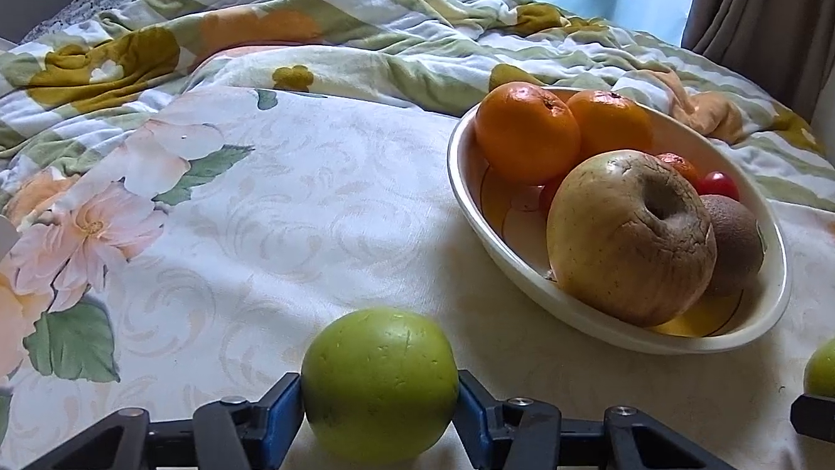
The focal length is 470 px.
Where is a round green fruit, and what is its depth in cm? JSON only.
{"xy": [379, 377], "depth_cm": 12.0}
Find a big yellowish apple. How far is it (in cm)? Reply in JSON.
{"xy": [627, 230], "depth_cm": 14.2}
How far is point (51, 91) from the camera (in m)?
0.664
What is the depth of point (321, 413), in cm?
12.6
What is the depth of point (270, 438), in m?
0.103
